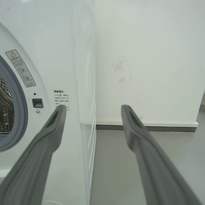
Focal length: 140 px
Between point [124, 193] and the white wall near [152, 56], the one closer to the camera is point [124, 193].
Between point [102, 22] and point [176, 101], the one closer to the camera is point [102, 22].
Between point [131, 145] and point [64, 44], the one closer to the camera is point [131, 145].
Between point [27, 96] and point [202, 129], the one closer to the camera is point [27, 96].
The 3D distance between point [64, 44] and point [102, 22] comes to 64.0 cm.
